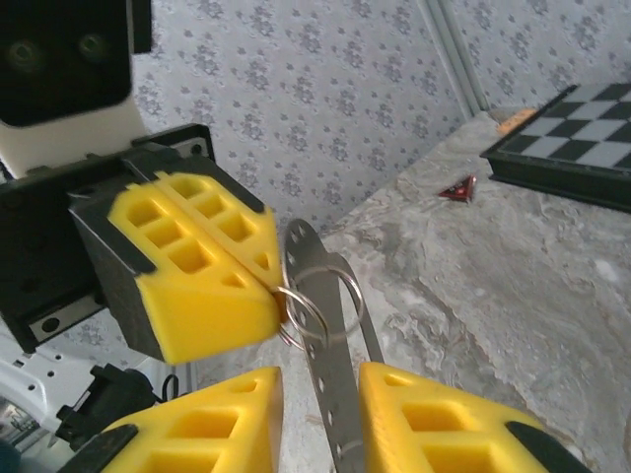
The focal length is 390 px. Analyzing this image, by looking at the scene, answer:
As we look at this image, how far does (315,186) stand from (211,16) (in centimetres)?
34.0

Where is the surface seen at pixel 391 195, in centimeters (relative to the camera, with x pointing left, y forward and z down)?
(-13.6, 70.1, -7.5)

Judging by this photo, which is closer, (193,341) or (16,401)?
(193,341)

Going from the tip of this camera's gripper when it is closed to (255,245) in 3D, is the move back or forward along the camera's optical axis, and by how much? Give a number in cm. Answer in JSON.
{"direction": "forward", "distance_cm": 2.8}

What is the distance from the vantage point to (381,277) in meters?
0.531

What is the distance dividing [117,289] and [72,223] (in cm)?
3.5

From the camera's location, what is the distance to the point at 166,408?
0.231 feet

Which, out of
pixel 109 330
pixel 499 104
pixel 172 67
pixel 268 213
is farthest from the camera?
pixel 499 104

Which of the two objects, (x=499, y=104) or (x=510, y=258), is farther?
(x=499, y=104)

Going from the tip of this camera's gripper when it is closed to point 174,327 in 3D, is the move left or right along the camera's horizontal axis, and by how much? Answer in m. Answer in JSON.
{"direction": "left", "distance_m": 0.042}

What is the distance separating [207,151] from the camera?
182 millimetres

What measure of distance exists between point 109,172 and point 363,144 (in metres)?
0.675

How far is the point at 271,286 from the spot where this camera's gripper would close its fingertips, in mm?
31

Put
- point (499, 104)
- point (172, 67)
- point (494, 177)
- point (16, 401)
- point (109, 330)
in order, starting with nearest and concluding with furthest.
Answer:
point (16, 401) → point (494, 177) → point (172, 67) → point (109, 330) → point (499, 104)

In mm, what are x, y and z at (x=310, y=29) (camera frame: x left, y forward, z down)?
(12, 674, -367)

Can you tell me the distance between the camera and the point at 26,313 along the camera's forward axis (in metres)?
0.135

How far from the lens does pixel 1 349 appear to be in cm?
37.2

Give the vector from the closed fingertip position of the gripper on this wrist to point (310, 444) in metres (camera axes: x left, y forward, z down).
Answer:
(0.008, 0.289, 0.173)

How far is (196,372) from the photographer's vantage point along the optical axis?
0.600 meters

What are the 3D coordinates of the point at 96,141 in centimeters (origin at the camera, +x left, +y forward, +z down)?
(8.0, 13.8, -3.5)

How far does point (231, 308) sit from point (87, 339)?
734 mm

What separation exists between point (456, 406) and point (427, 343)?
0.353m

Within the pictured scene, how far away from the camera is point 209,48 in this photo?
63.2 cm

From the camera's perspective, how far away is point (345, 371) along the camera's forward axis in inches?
4.76

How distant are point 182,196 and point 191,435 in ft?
0.279

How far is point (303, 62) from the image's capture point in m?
0.687

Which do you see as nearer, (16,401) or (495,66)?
(16,401)
